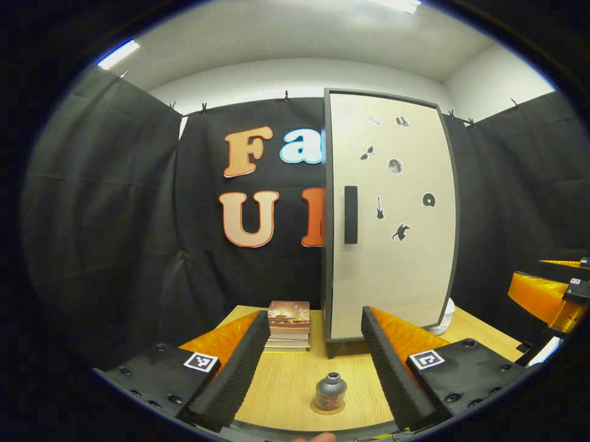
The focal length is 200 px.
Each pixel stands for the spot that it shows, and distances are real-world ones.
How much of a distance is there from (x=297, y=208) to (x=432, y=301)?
0.75m

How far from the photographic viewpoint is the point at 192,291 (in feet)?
3.16

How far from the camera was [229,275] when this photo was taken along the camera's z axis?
1046 mm

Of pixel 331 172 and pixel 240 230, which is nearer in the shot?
pixel 331 172

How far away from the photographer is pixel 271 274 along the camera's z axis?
39.94 inches

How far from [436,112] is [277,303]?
106.1 cm

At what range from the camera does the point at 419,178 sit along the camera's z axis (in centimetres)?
44.2

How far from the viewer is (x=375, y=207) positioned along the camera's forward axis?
459 mm

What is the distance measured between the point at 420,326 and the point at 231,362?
2.125 ft

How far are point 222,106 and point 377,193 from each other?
1.23m

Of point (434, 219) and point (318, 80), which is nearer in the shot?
point (434, 219)

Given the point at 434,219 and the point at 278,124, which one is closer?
the point at 434,219

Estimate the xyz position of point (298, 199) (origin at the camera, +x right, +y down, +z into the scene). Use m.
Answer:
(0.015, -0.120, 0.986)

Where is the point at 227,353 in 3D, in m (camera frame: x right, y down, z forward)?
(-0.040, 0.082, 0.081)

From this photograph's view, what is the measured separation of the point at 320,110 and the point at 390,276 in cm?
106.9

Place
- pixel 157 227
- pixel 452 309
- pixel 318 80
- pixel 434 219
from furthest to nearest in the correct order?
pixel 318 80 > pixel 157 227 > pixel 452 309 > pixel 434 219

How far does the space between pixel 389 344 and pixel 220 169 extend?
1149mm

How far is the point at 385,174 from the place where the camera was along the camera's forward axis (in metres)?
0.45

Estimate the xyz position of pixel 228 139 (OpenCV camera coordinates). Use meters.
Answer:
(-0.404, -0.548, 1.045)

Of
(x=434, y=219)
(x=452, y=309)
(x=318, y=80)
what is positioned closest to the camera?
(x=434, y=219)

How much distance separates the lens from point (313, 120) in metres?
1.01

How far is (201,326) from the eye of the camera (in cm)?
94.1

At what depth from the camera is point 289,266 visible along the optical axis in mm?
1003
